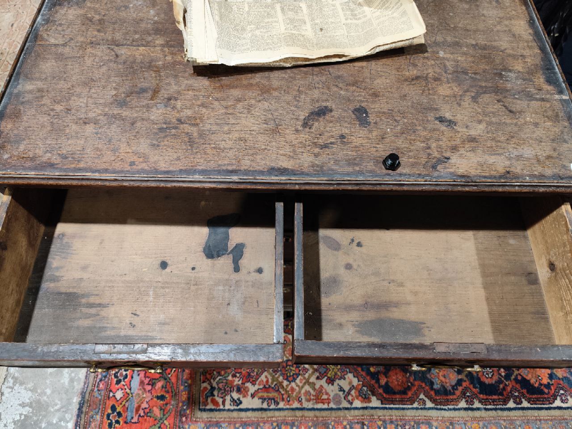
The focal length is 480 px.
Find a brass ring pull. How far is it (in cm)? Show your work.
Position in the image: (128, 367)
Endpoints: (89, 368), (162, 369)
Size in pixels = √((162 − 89)² + (369 − 368)²) = 73 px
Physical size ≈ 11.0 cm
Distance = focal length × physical size / size in pixels = 480 × 11.0 / 73 = 72.3 cm
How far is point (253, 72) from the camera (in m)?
0.78
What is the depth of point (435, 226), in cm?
85.6
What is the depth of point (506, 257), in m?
0.83
